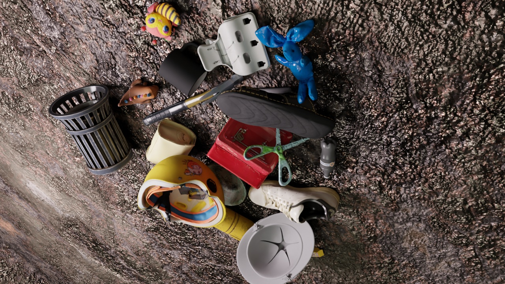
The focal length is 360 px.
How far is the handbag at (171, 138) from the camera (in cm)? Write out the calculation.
Edge pixels: (174, 121), (155, 164)
True span across the line of sight: about 13.2 cm
Span in pixels = sqrt((174 - 155)^2 + (164 - 121)^2) = 47 px
Depth = focal length * true span / span in pixels = 360 * 13.2 / 47 = 101.1 cm
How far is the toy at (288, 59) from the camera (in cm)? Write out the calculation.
Edge pixels: (301, 22), (300, 103)
True span across the line of sight: about 16.4 cm
Span in pixels = sqrt((301 - 300)^2 + (103 - 22)^2) = 81 px
Depth = focal length * true span / span in pixels = 360 * 16.4 / 81 = 72.9 cm
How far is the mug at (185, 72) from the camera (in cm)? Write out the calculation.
Edge pixels: (198, 44), (169, 82)
True span across the line of sight: about 11.3 cm
Span in pixels = sqrt((198 - 169)^2 + (82 - 44)^2) = 48 px
Depth = focal length * true span / span in pixels = 360 * 11.3 / 48 = 84.8 cm
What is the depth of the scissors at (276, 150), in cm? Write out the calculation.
Edge pixels: (243, 153), (292, 174)
True span across the line of sight: about 12.4 cm
Span in pixels = sqrt((292 - 243)^2 + (174 - 153)^2) = 53 px
Depth = focal length * true span / span in pixels = 360 * 12.4 / 53 = 84.2 cm
